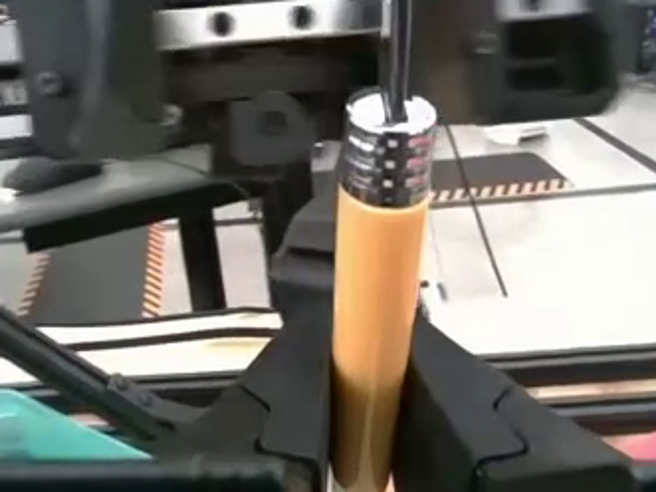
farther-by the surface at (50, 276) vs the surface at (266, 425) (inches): 91
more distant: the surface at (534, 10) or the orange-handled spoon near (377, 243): surface at (534, 10)
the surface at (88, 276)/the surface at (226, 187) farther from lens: surface at (88, 276)
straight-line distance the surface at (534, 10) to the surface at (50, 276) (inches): 98
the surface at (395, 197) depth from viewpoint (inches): 3
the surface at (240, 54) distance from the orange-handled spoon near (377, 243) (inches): 4
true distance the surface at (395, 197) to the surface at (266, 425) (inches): 1
